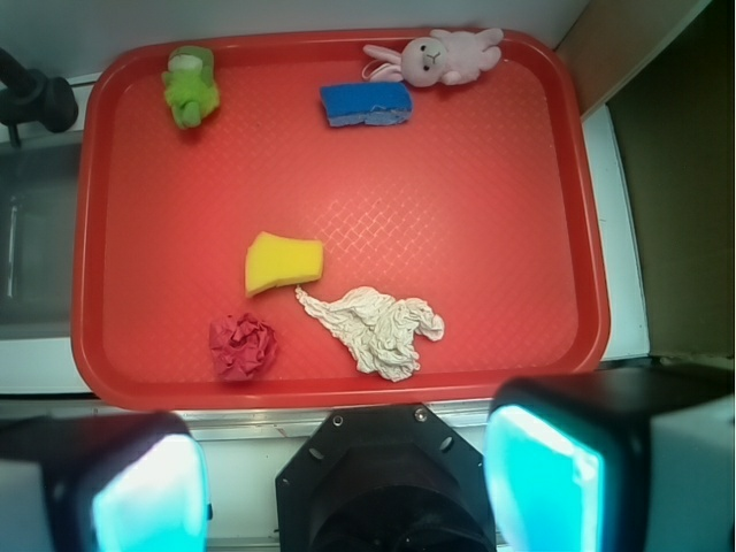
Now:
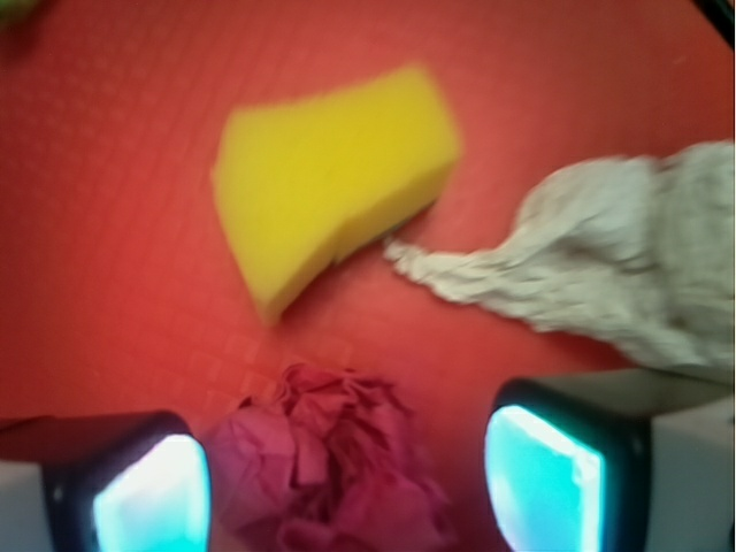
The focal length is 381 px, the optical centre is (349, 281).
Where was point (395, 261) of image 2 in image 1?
[296, 294]
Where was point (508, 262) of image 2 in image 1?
[329, 309]
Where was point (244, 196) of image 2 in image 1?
[254, 260]
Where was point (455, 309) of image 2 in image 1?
[310, 317]
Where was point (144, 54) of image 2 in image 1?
[242, 175]
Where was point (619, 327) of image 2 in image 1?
[353, 344]
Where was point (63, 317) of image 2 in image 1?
[177, 264]
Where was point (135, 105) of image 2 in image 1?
[232, 196]
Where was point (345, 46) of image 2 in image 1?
[317, 207]
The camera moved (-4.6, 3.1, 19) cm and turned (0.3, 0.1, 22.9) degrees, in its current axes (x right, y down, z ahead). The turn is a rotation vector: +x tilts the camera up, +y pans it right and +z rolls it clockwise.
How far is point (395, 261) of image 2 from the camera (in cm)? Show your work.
Same point in image 1: (296, 294)
Lens distortion: small
Without the rotation = (296, 294) rotated by (-0.3, -0.1, -22.9) degrees = (305, 316)
Parallax in x = 305 - 395 = -90 px
Pixels from centre = 305 - 349 = -44 px
Depth = (focal length · move right - pixels from centre · move ahead) / parallax = (381 · (-4.6) - (-44) · 19) / (-90) = (-1752.6 - (-836)) / (-90) = -916.6 / (-90) = 10.2 cm
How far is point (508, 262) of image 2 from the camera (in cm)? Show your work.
Same point in image 1: (329, 309)
Lens distortion: small
Without the rotation = (329, 309) rotated by (-0.3, -0.1, -22.9) degrees = (341, 317)
Parallax in x = 341 - 508 = -167 px
Pixels from centre = 341 - 349 = -8 px
Depth = (focal length · move right - pixels from centre · move ahead) / parallax = (381 · (-4.6) - (-8) · 19) / (-167) = (-1752.6 - (-152)) / (-167) = -1600.6 / (-167) = 9.6 cm
